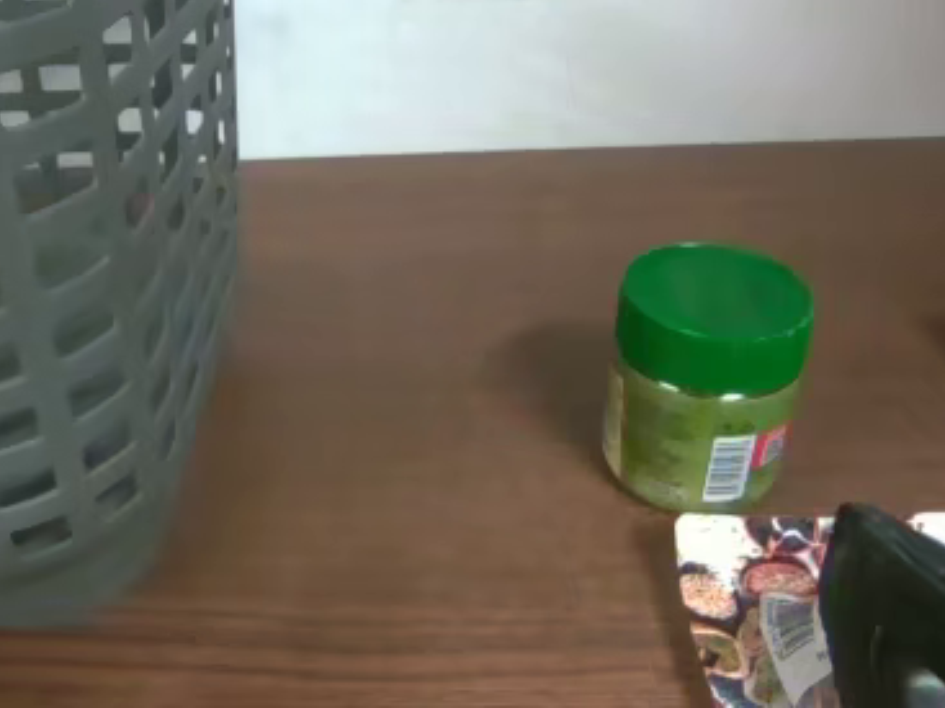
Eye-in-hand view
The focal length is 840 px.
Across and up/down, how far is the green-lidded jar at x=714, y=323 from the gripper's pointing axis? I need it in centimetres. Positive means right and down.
[10.5, 6.8]
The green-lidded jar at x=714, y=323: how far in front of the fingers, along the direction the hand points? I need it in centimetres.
16.9
